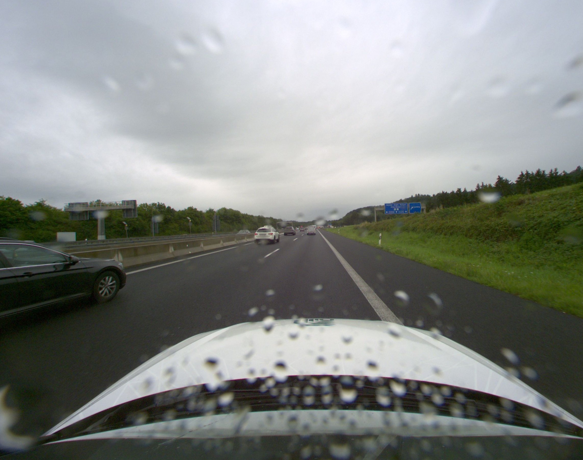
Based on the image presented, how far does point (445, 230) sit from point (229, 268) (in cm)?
1475

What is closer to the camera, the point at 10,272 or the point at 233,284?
the point at 10,272

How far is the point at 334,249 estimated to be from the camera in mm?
16520

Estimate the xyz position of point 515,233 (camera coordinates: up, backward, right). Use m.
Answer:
(-0.18, -10.41, 10.15)

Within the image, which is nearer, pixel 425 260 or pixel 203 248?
pixel 425 260

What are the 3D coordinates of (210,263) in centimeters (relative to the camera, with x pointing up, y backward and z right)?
(-145, -1135, -357)

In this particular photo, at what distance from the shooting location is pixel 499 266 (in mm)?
7381

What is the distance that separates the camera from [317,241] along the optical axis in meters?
26.1

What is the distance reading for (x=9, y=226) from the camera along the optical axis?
56.4m

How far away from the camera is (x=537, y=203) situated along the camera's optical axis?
34.9 feet

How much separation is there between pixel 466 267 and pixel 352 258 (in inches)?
191

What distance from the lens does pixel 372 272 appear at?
804cm

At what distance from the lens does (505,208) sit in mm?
12364

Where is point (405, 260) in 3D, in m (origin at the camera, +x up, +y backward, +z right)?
(-1.33, -10.36, 4.96)

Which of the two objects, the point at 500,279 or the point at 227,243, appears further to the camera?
the point at 227,243

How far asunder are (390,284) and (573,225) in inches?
296

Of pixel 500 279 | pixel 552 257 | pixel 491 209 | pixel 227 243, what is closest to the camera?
pixel 500 279

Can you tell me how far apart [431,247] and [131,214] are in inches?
2215

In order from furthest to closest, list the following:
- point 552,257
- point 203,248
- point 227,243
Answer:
point 227,243 → point 203,248 → point 552,257

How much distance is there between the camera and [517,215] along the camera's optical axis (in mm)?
10509

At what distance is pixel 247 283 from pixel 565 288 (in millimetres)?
7644

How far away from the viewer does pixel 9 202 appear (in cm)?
5780

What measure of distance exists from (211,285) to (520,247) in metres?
11.5
